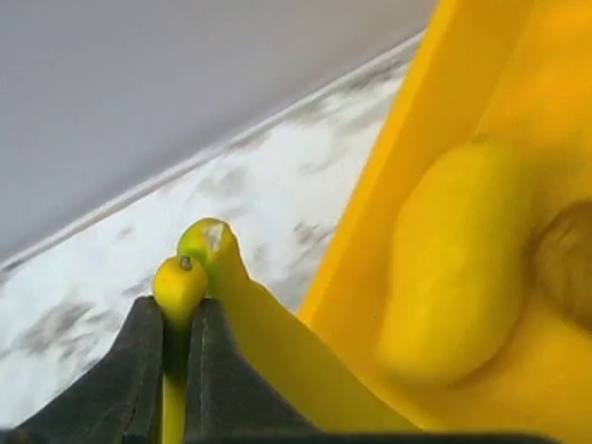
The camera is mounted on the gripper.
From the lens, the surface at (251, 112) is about 18.5 inches away.
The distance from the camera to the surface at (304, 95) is 17.8 inches.
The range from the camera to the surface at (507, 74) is 14.3 inches.
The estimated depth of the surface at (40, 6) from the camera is 13.7 inches.
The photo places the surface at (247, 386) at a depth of 3.7 inches.
